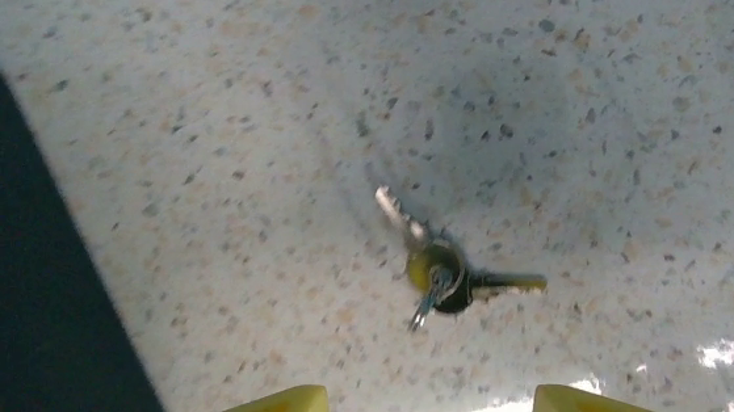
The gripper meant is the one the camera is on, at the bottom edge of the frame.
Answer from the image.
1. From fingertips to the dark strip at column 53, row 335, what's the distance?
My estimate: 12.1cm.
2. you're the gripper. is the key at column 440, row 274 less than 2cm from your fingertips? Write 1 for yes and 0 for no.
0
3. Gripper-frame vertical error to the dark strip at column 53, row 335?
Move the gripper 2.3cm down.
